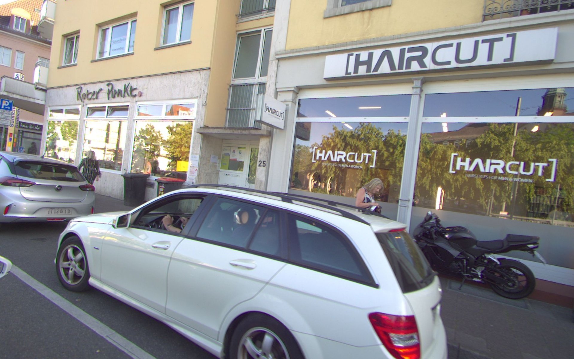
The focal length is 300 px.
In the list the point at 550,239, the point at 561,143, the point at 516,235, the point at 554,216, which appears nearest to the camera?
the point at 516,235

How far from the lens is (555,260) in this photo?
4810 mm

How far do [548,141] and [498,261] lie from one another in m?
6.65

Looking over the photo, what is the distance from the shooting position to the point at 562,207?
793cm

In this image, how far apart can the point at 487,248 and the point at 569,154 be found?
6589 mm

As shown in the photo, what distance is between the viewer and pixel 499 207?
9.26 meters

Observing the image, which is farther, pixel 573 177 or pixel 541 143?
pixel 541 143

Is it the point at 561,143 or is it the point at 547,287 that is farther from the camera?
the point at 561,143

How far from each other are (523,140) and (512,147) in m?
0.34

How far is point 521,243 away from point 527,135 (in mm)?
6414

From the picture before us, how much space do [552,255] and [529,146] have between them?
18.4 feet

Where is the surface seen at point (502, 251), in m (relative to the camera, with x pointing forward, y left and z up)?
(4.60, -3.34, -0.96)

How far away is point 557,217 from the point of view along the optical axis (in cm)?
799

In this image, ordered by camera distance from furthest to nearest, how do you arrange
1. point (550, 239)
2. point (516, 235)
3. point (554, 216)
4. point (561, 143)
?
1. point (561, 143)
2. point (554, 216)
3. point (550, 239)
4. point (516, 235)

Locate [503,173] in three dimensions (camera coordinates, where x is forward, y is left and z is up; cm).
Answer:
(523, -381, 25)

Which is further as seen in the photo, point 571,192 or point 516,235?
point 571,192

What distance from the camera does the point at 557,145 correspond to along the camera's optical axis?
8.65 m

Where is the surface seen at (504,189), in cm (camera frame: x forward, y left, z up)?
(922, -675, -5)

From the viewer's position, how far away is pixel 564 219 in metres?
7.91

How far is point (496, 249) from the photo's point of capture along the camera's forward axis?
4.53 meters

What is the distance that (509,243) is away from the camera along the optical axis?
4445mm

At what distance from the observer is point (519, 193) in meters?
9.02

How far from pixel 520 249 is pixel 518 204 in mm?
5928
